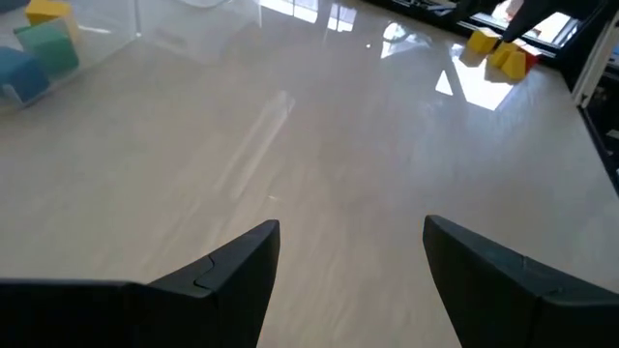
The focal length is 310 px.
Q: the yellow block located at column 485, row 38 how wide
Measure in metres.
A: 0.041 m
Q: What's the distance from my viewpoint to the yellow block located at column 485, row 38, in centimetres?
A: Somewhere near 51.8 cm.
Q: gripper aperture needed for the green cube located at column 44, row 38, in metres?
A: Around 0.035 m across.
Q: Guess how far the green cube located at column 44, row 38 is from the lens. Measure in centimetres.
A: Estimated at 27.2 cm.
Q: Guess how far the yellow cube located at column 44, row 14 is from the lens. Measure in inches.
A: Looks like 11.4 in.
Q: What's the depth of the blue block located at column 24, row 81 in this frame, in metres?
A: Around 0.258 m.
